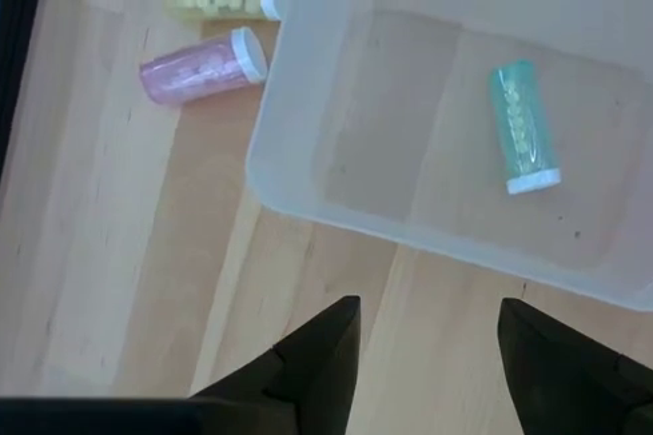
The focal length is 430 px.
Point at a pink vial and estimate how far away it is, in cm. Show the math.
Location: (221, 66)
Edges: (146, 90), (262, 51)
Span in the image = √((262 - 146)² + (90 - 51)²) = 122 px
True span ≈ 6.7 cm
Depth = focal length · true span / span in the image = 430 · 6.7 / 122 = 23.6 cm
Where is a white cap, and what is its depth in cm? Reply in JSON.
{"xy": [247, 48], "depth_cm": 22.3}
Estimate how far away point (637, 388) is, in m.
0.061
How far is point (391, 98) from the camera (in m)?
0.237
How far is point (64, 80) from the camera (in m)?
0.250
